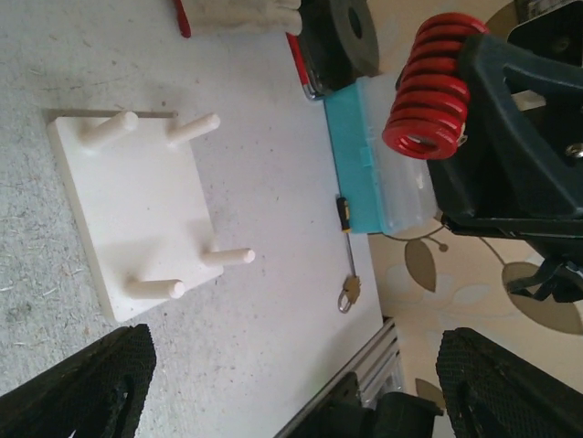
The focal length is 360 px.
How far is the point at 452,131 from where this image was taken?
126mm

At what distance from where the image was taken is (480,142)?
0.547ft

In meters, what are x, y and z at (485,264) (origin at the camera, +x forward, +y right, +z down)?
(0.656, 0.364, 0.085)

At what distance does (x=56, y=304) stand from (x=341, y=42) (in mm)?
536

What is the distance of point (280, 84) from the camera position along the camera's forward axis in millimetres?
531

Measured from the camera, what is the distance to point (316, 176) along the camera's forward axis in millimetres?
578

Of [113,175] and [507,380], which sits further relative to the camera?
[113,175]

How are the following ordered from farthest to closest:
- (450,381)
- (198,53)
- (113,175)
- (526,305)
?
1. (526,305)
2. (198,53)
3. (113,175)
4. (450,381)

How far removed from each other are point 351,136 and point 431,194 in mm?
172

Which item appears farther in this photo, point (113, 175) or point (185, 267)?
point (185, 267)

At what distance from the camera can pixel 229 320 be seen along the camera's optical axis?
38.4 centimetres

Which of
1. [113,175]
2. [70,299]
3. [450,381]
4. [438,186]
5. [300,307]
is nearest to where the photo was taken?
[450,381]

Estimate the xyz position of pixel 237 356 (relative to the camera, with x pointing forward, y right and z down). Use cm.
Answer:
(38.6, -5.9, 14.9)

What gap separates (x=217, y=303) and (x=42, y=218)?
0.18 m

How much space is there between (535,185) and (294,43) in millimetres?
511

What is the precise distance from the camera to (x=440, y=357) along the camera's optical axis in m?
0.09

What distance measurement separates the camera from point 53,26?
279mm

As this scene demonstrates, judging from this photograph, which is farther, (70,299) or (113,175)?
(113,175)

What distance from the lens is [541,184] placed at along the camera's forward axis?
13.7cm

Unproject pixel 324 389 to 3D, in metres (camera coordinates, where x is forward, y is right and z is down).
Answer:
(0.502, 0.048, 0.242)

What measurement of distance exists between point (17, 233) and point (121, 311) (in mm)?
89

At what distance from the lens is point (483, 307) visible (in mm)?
665

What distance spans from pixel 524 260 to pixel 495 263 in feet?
0.15
